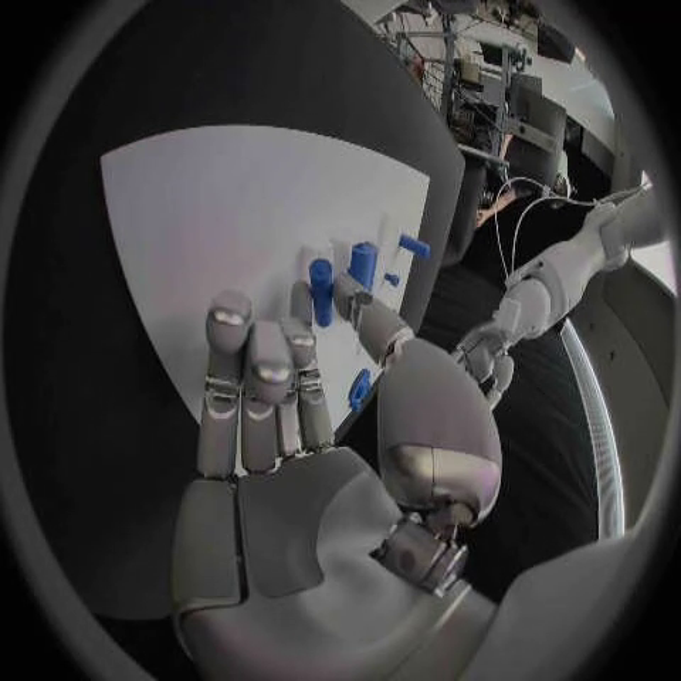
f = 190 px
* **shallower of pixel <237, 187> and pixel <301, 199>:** pixel <237, 187>
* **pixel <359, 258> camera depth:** 6 inches
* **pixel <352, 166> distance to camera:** 5 inches
